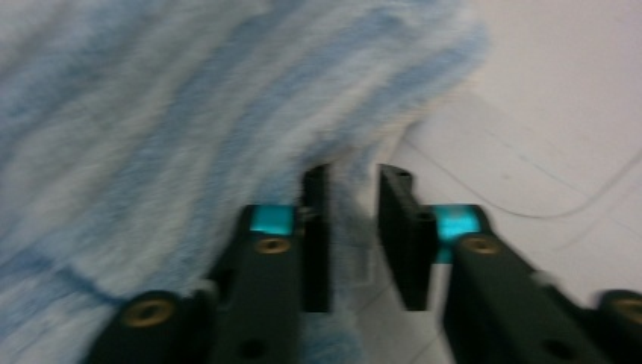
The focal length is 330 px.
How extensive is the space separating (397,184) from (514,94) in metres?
0.082

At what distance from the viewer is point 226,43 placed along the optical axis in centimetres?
11.3

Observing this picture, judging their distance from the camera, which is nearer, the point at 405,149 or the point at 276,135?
the point at 276,135

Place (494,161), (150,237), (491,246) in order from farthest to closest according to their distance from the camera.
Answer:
(494,161)
(150,237)
(491,246)

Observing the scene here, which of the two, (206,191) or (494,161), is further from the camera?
(494,161)

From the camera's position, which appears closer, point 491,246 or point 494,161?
point 491,246

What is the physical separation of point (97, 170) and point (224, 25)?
0.063 m

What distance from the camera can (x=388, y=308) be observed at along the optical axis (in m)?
0.095

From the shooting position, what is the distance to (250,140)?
0.099 m

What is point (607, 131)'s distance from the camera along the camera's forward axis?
0.120m

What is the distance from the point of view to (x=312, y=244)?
78mm

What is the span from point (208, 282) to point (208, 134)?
0.055 m

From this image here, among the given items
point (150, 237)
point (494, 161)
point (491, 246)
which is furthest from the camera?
point (494, 161)

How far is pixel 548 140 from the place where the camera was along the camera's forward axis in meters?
0.120

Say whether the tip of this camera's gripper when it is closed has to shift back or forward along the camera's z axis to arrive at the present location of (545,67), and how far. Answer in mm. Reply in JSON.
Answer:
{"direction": "forward", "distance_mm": 23}

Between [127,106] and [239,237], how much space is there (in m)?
0.067

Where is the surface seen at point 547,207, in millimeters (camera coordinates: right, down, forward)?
(76, 8, 109)

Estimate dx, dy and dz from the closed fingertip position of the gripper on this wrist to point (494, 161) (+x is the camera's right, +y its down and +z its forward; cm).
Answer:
(5.4, -1.4, 0.6)

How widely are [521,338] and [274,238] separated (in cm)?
4.6

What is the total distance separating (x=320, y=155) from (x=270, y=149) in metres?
0.015

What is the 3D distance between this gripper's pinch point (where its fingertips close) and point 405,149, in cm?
3.0

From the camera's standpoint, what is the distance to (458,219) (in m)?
0.074

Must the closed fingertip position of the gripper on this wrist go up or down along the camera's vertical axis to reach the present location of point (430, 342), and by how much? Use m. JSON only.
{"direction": "down", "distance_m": 0.039}

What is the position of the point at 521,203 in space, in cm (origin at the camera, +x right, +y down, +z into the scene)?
(6.8, 0.8, 11.0)

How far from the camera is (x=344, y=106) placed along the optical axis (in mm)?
98

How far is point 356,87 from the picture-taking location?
99 millimetres

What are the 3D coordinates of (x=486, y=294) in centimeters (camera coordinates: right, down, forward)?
(2.8, 1.9, 5.5)
